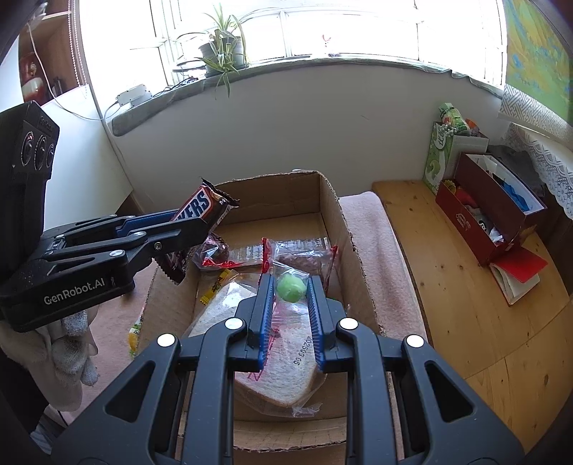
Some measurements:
> Does point (122, 191) lie beyond 41 inches of the camera? Write 1 for yes and 0 for no.
0
> Is point (369, 305) nearer to the point the photo was taken from than point (177, 60)? Write 1 for yes and 0 for no.
1
> Determine whether point (415, 87) is positioned at a distance of less than 10 inches from the camera. Write 1 for yes and 0 for no.
0
